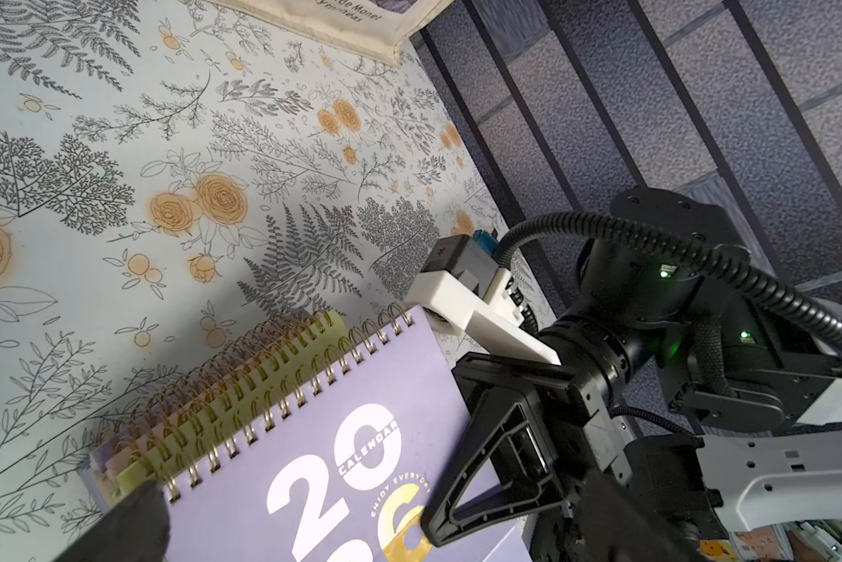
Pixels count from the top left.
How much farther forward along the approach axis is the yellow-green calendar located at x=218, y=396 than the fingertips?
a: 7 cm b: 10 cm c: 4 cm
b
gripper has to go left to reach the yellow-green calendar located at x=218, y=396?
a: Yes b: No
a
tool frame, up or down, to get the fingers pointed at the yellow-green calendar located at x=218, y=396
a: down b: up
a
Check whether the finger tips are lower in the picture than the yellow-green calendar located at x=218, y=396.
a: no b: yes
b
